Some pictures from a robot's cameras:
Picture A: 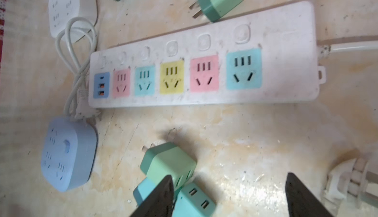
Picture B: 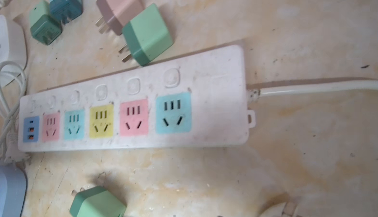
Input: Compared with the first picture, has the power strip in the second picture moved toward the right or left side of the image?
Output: left
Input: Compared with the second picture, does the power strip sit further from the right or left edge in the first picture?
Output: left
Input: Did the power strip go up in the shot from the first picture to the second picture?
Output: no
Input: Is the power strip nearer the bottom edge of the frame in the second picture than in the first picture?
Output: yes
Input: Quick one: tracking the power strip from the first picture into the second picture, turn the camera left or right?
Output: left
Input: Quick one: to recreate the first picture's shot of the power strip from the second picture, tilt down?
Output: yes
